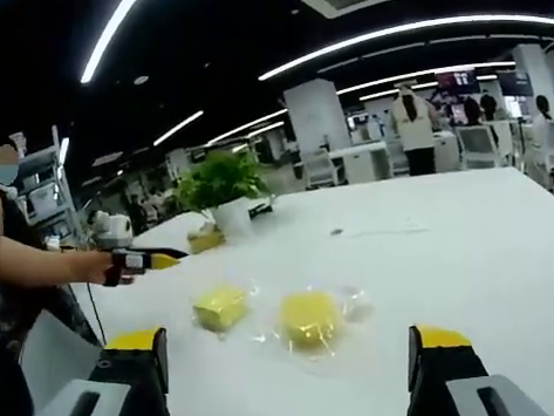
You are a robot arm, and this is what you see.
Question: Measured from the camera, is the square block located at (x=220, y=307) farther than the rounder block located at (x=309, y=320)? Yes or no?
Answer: yes

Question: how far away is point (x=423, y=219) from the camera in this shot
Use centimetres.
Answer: Depth: 55.4cm.

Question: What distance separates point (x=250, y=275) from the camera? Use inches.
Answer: Approximately 22.1in.

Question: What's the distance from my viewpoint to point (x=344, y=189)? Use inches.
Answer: The depth is 45.2in.

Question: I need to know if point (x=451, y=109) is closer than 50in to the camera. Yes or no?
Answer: no

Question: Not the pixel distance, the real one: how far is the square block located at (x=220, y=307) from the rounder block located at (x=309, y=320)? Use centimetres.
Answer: That's roughly 16.3cm.

